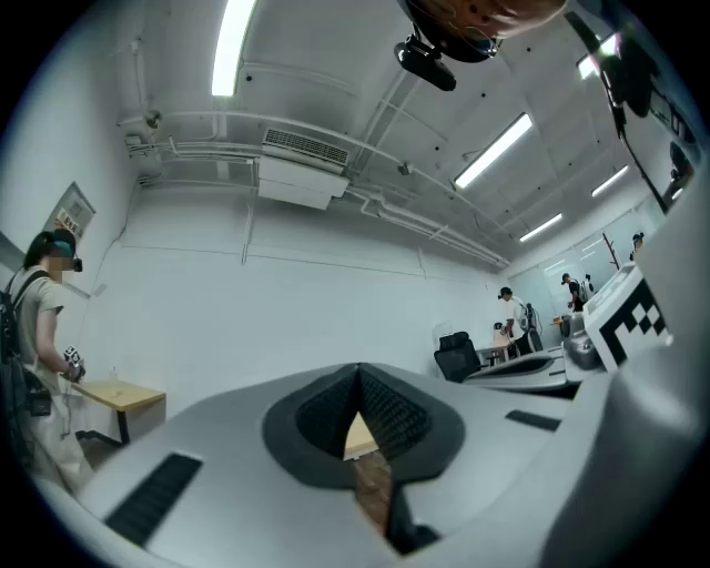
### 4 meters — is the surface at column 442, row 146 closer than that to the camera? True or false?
true

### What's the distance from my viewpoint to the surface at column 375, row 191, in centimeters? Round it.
about 182 centimeters

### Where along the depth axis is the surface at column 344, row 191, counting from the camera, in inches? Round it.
about 65 inches

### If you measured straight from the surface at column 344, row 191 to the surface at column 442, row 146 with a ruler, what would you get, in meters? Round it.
about 1.52 meters

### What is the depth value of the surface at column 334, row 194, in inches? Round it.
about 66 inches

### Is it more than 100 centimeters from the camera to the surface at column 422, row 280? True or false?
true

